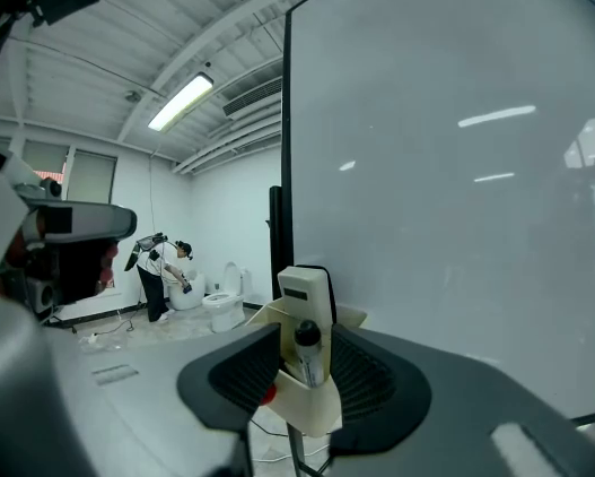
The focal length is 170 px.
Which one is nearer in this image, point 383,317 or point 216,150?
point 383,317

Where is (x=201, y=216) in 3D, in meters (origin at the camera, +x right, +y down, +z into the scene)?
(-1.968, -0.455, 3.246)

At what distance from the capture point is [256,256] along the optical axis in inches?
104.58

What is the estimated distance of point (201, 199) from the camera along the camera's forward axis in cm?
323.4

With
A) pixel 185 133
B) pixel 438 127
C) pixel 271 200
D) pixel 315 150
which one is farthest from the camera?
pixel 185 133

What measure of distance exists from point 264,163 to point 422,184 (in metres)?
2.727

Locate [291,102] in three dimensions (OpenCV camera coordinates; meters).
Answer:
(-0.012, -0.236, 0.251)

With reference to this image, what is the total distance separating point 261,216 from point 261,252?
55.9 centimetres

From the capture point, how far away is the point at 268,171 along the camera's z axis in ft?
8.264

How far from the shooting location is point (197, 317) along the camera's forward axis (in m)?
2.338

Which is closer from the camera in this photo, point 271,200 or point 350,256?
point 350,256

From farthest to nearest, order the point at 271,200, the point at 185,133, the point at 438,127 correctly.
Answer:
1. the point at 185,133
2. the point at 271,200
3. the point at 438,127

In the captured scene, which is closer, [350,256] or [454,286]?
[454,286]

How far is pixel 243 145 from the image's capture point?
2.537m

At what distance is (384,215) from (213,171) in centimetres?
361.4

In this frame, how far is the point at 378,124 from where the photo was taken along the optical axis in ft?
0.538

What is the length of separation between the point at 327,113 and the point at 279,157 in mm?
2474

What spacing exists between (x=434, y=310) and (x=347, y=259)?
11.2 cm

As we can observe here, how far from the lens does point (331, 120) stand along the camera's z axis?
0.204 m

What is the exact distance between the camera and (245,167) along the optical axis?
2.713 m

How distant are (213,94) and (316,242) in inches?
94.30

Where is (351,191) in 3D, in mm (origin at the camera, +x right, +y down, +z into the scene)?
(64, -56, 193)

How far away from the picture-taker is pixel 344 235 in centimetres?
20.1
